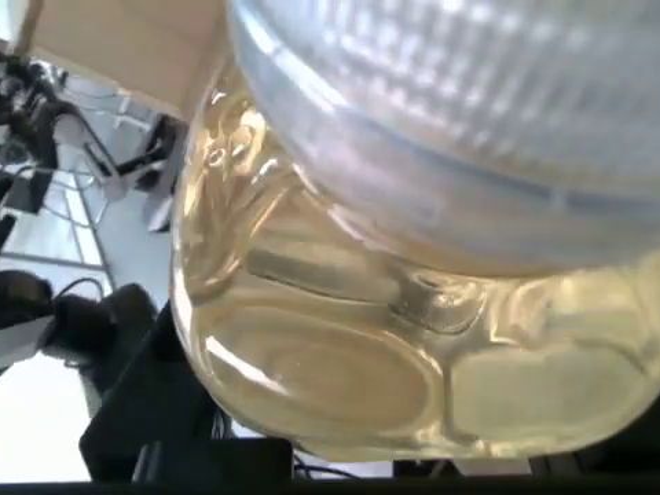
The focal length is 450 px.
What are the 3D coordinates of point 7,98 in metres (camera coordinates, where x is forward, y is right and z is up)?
(1.496, -1.101, 0.510)

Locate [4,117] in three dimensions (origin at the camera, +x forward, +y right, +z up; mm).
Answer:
(1407, -1044, 418)

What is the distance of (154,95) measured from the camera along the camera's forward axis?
0.79 meters

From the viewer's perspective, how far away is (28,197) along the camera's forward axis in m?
2.62

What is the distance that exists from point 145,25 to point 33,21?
157 millimetres

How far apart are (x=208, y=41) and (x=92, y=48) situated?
0.19 meters

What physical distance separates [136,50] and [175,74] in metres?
0.07

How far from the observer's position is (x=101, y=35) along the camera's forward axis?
0.70 metres

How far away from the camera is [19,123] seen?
4.644 feet

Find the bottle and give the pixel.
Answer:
(432, 315)

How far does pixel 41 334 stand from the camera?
54.8 cm

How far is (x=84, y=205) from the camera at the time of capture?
3025 mm

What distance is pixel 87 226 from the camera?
2895 millimetres

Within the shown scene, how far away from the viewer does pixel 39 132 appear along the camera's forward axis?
1439 millimetres
